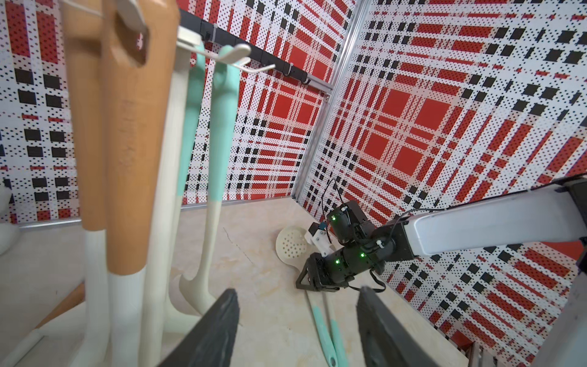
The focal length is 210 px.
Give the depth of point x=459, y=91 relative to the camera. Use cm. Close to 55.8 cm.
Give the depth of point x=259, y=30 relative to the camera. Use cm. Close to 55.5 cm.
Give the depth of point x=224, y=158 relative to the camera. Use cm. Close to 16.2 cm.
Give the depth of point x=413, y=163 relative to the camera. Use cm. Close to 64.2 cm.
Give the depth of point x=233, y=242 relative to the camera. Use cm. Close to 56.8 cm.
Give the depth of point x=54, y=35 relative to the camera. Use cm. Close to 35.3 cm.
